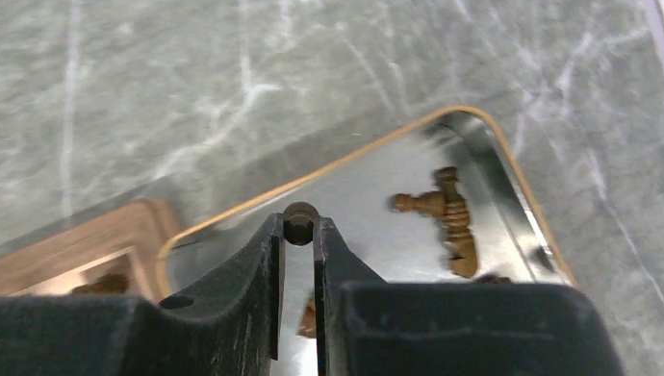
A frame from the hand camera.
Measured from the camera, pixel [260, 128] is twenty-six centimetres away.
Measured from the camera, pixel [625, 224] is twenty-six centimetres away.
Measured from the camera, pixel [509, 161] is twenty-one centimetres away.
